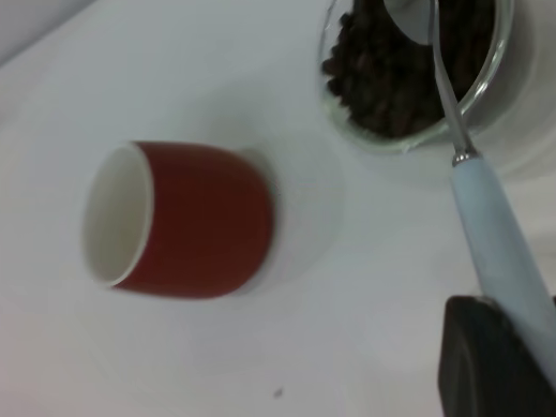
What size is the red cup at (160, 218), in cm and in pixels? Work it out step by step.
Real span ≈ 10.9 cm
Edges: (86, 212), (272, 227)
Span in pixels = √((272 − 86)² + (227 − 212)²) = 187 px
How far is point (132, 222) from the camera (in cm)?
39.1
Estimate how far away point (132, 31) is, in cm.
55.9
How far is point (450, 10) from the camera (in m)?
0.240
